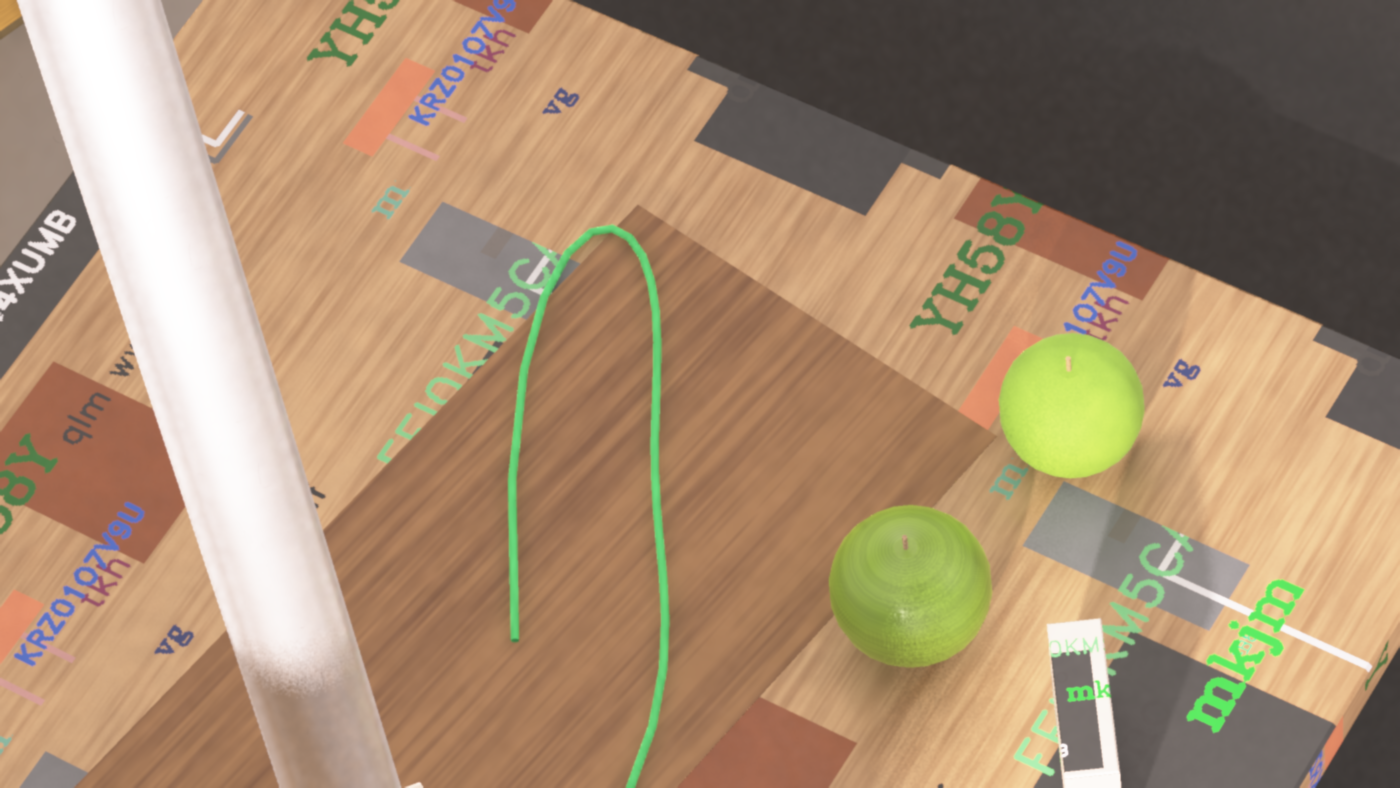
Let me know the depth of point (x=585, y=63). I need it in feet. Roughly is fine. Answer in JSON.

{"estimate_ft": 10}

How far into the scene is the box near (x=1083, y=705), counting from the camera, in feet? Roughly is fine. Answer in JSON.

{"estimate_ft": 9}

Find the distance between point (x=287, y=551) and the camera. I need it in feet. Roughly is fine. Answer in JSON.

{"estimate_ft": 8}

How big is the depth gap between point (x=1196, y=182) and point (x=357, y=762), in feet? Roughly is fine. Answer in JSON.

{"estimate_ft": 2}

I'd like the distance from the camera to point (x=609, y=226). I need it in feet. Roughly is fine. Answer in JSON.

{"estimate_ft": 10}

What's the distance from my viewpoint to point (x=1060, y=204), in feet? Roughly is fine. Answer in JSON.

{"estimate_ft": 11}

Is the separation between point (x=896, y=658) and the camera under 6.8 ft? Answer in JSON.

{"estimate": false}

